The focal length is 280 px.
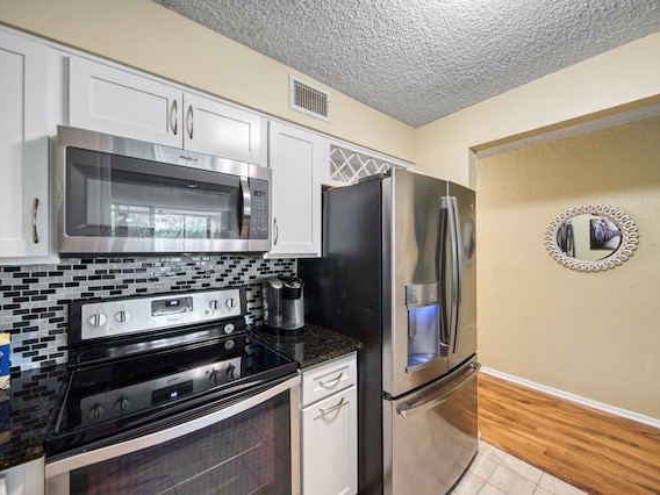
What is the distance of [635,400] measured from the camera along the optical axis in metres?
2.40

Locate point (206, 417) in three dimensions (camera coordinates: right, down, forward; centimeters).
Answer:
(-43, 60, 95)

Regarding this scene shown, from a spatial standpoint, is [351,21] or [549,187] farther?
[549,187]

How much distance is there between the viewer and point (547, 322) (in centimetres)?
287

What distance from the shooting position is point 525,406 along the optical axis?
2.62 metres

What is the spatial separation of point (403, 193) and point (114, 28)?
1.43m

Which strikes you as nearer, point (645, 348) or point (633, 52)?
point (633, 52)

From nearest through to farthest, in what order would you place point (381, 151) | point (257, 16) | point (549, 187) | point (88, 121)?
point (88, 121), point (257, 16), point (381, 151), point (549, 187)

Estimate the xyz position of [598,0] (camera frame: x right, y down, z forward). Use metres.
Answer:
(1.18, -1.08, 1.24)

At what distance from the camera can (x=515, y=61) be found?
1.62 meters

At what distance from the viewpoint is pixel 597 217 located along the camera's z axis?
101 inches

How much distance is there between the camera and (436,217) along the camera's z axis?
60.6 inches

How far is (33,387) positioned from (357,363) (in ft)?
4.55

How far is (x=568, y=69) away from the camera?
65.4 inches

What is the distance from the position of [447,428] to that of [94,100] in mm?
2376

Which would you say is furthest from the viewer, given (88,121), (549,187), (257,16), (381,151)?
(549,187)

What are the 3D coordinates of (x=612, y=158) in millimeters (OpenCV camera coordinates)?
(2525, -794, 2527)

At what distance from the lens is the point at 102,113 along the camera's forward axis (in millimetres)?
1080

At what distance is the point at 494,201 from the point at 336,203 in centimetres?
244

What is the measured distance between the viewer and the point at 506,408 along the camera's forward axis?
102 inches

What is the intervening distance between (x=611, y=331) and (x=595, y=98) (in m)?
2.11

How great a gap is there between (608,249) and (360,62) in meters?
2.71

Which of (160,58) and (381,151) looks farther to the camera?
(381,151)
